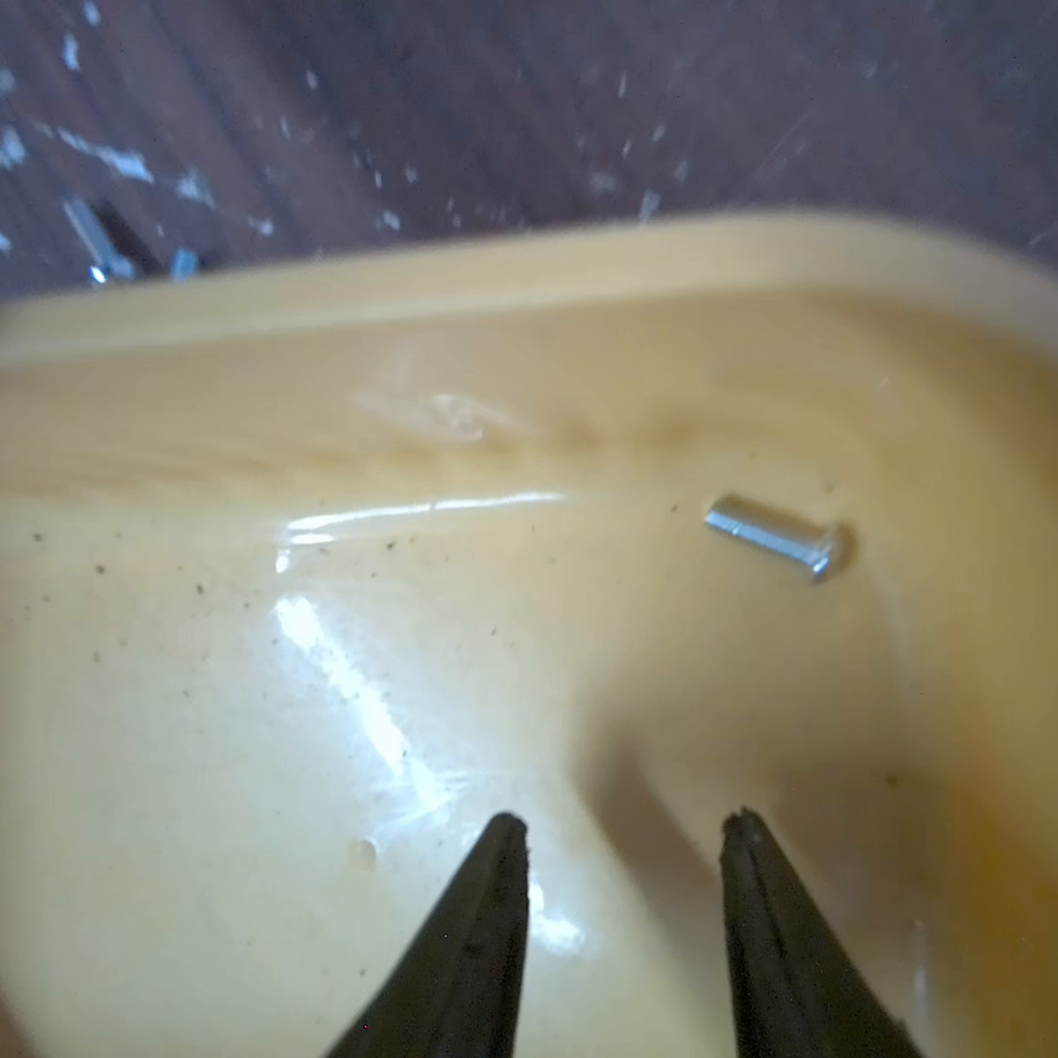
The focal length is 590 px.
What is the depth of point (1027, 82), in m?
0.10
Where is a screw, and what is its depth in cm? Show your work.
Position in the image: (783, 534)
Edges: (720, 498), (838, 561)
Size in the image = sqrt((838 - 720)^2 + (561 - 498)^2) = 134 px
Physical size: about 2.4 cm
Distance from the camera = focal length * physical size / size in the image = 590 * 2.4 / 134 = 10.6 cm
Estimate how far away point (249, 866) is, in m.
0.12
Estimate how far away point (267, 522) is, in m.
0.12
